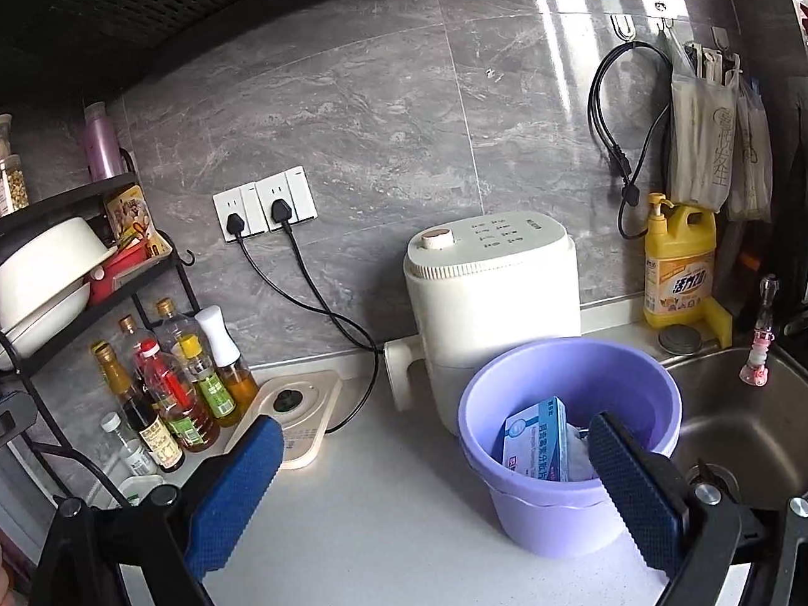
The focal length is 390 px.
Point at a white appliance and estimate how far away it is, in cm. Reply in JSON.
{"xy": [494, 284], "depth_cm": 38.9}
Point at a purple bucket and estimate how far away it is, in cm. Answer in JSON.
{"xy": [560, 521], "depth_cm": 26.2}
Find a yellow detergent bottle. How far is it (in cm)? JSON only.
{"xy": [678, 241], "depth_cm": 53.1}
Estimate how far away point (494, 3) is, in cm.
44.8
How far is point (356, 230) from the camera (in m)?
0.604
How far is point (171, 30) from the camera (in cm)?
38.1
